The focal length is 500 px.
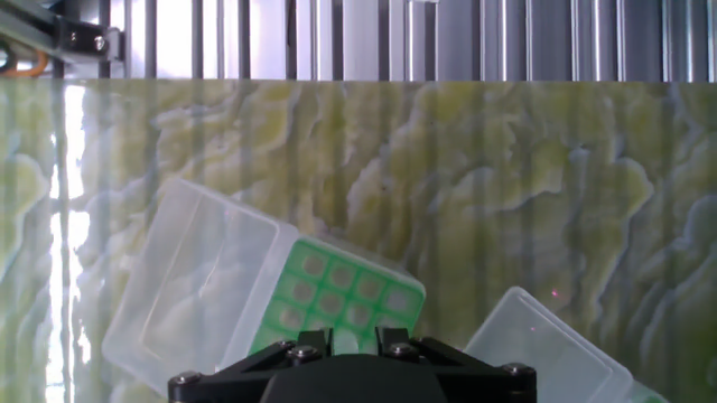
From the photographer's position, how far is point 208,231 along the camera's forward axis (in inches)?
16.74

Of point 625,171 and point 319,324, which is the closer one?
point 319,324

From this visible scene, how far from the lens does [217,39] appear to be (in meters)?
0.431

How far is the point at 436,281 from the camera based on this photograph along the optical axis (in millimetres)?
427

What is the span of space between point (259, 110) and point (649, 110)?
1.081ft

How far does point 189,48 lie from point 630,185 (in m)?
0.389

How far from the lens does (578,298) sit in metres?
0.427

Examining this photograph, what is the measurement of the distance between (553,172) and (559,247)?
0.208 ft

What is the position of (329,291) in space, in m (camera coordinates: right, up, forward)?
(-0.018, -0.055, 0.292)

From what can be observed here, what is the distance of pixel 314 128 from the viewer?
0.428m

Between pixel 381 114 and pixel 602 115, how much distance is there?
0.611ft

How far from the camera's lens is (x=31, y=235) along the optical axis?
0.426m

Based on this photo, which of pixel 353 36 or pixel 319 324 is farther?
pixel 353 36

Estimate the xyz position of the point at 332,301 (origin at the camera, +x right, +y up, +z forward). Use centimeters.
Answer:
(-1.7, -6.1, 29.1)

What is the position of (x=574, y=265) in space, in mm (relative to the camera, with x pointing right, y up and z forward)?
(178, -58, 427)

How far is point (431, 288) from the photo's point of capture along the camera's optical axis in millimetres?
427

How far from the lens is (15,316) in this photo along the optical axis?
425mm

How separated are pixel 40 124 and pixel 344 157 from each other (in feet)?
0.842

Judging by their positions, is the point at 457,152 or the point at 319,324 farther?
the point at 457,152

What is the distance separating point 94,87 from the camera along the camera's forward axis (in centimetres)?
42.8

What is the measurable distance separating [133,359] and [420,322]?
0.792 feet
